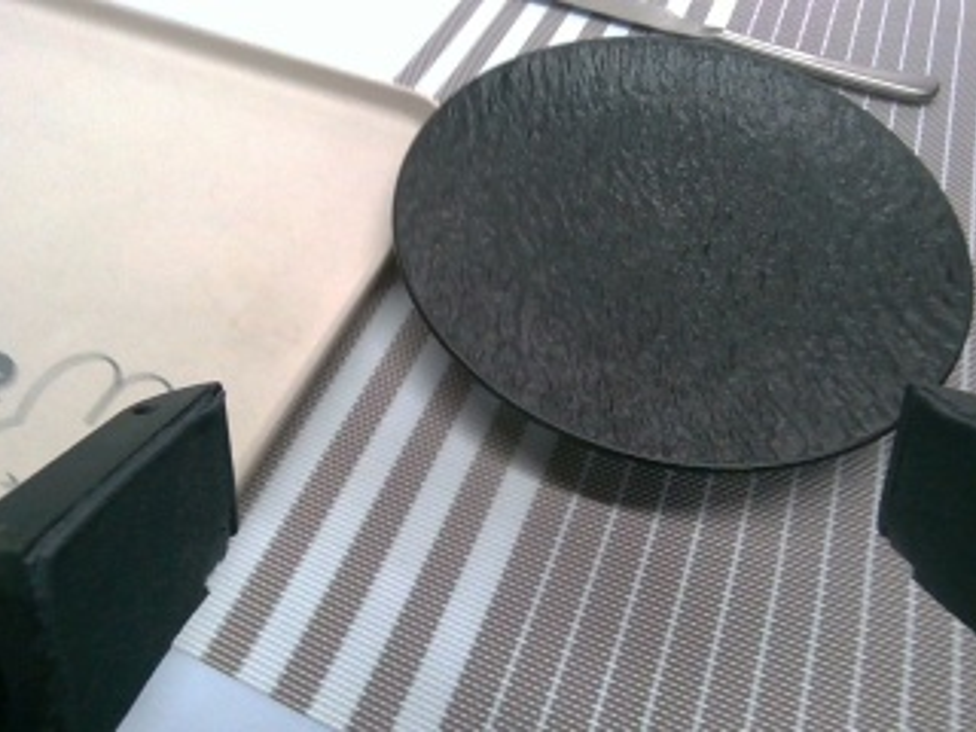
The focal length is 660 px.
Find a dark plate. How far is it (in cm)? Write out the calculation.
Pixel: (681, 239)
Edge pixels: (405, 161), (958, 345)
Apparent span = √((958 - 405)² + (345 - 161)²) = 583 px
Physical span ≈ 20.4 cm
Depth = focal length × physical span / apparent span = 660 × 20.4 / 583 = 23.1 cm
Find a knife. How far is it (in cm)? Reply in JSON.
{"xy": [895, 83], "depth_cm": 31.5}
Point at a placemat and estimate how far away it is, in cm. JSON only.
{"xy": [477, 577], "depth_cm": 19.4}
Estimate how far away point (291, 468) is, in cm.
21.1
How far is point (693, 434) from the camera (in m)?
0.201
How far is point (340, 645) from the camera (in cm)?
18.4
